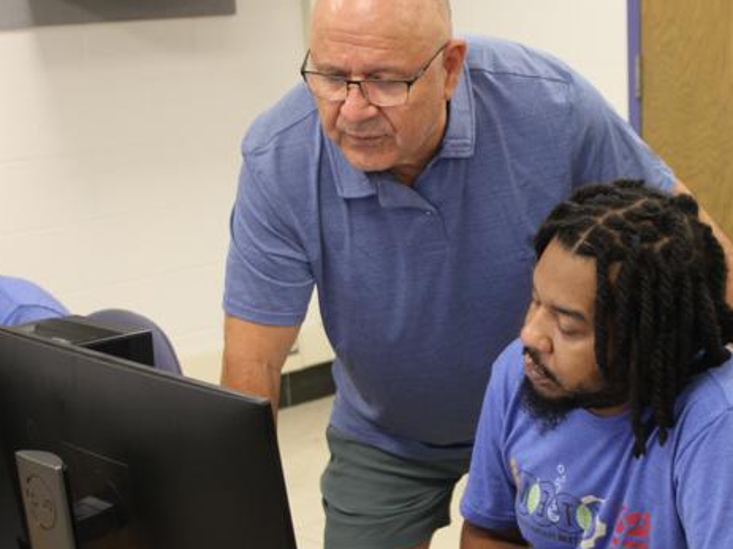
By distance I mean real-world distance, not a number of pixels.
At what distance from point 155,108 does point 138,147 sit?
13 cm

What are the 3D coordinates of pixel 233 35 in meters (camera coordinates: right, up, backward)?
(-0.42, 0.76, -4.68)

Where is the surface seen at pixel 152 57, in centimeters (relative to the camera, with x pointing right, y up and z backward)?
(-65, 66, -450)

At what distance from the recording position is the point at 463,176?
6.79 ft

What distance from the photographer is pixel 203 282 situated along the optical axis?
15.6ft

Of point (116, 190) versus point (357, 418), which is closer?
point (357, 418)

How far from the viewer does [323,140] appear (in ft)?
6.76

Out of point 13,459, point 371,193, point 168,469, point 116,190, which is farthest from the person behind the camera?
point 116,190

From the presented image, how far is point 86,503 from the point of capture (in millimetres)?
1338

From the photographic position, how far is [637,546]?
5.34ft

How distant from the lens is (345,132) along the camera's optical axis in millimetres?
1852

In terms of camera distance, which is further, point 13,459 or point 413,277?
point 413,277

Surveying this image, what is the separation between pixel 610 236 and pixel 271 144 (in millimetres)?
627

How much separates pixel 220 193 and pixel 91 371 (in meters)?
3.46

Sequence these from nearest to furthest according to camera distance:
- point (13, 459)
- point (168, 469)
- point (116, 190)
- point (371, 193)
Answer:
point (168, 469), point (13, 459), point (371, 193), point (116, 190)

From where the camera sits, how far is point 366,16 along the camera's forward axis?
1.82 metres

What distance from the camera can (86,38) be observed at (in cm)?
433

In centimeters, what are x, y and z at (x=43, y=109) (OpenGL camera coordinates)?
(-93, 47, -427)

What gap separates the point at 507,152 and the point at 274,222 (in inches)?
13.7

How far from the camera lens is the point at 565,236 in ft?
5.45

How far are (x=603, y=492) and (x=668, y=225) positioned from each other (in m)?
0.32

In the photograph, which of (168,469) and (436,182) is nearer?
(168,469)

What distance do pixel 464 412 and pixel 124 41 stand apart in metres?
2.55
